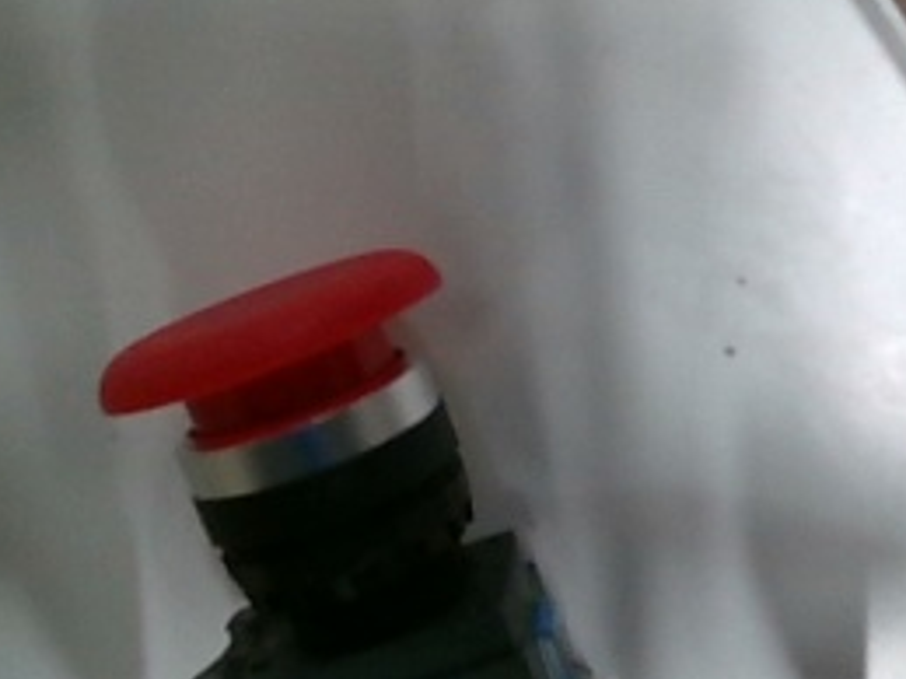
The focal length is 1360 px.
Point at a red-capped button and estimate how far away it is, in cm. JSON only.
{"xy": [292, 348], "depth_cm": 14.2}
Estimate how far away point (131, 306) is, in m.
0.169
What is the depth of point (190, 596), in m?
0.174
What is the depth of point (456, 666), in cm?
14.5
